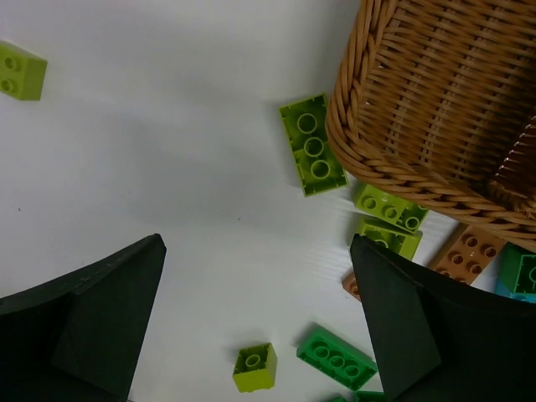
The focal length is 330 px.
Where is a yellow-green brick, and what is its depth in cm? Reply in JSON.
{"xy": [23, 69], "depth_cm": 23.0}
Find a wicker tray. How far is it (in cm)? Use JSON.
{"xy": [432, 100], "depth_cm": 21.6}
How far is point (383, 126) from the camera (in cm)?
22.3
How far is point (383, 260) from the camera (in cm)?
11.1
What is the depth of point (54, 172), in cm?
26.7
